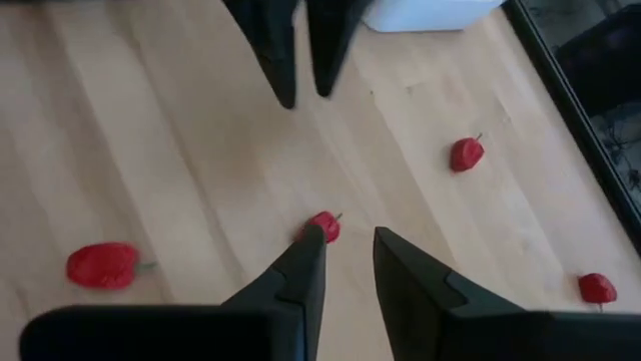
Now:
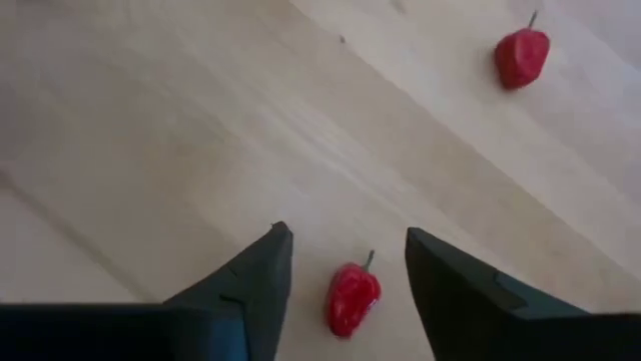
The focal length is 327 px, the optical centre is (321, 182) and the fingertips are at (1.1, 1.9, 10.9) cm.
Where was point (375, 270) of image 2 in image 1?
[341, 221]
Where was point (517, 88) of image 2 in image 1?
[459, 172]
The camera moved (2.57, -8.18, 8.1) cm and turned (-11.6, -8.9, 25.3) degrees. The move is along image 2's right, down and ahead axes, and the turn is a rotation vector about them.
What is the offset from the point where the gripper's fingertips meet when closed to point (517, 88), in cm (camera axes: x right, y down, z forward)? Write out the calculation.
Same point in image 1: (459, 172)
Lens distortion: small
Corrected for the turn = (459, 172) rotated by (11.6, 8.9, -25.3) degrees = (495, 24)
Disparity in y = 24 - 88 = -64 px
Pixels from centre = 24 - 182 = -158 px
Depth = (focal length · move down - pixels from centre · move ahead) / disparity = (327 · (-8.18) - (-158) · 8.1) / (-64) = (-2674.86 - (-1279.8)) / (-64) = -1395.06 / (-64) = 21.8 cm
Right of the camera ≈ 13.3 cm
Down from the camera ≈ -6.3 cm
Offset = (right, down, depth) - fingertips = (13.3, -6.3, 21.8) - (1.1, 1.9, 10.9) = (12.2, -8.2, 10.9) cm
Between the fingers? no
